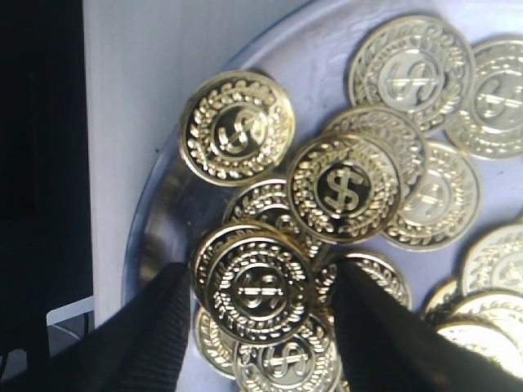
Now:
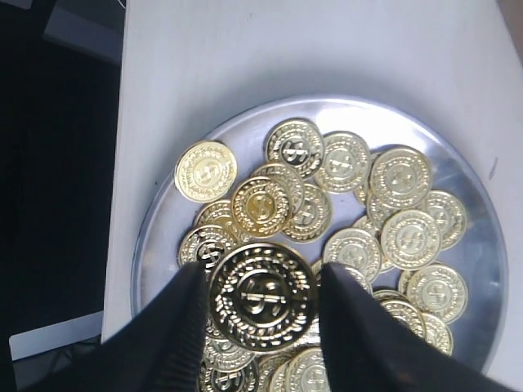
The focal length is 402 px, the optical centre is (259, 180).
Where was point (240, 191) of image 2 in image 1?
[303, 162]
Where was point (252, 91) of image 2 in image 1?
out of view
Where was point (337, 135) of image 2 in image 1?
[499, 44]
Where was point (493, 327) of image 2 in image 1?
out of view
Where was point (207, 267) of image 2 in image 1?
[249, 296]
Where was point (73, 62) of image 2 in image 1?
out of view
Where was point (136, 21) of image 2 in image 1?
out of view
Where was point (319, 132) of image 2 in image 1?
[462, 39]
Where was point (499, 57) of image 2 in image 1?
out of view
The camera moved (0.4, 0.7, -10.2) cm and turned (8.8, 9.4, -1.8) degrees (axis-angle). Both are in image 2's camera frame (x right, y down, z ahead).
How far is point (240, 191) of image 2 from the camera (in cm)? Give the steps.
Match in image 1: (303, 162)
Lens distortion: small
Corrected for the turn = (303, 162) rotated by (-8.8, -9.4, 1.8) degrees = (236, 224)
Shift in y = 224 − 191 = 33 px
Pixels from centre = 224 − 180 = 44 px
Depth = (focal length × move down − pixels from centre × move ahead) / shift = (402 × 0.7 − 44 × (-10.2)) / 33 = (281.4 − (-448.8)) / 33 = 730.2 / 33 = 22.1 cm
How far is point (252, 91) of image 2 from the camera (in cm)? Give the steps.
Match in image 1: out of view, so can't triangulate
Estimated depth ≈ 23.1 cm
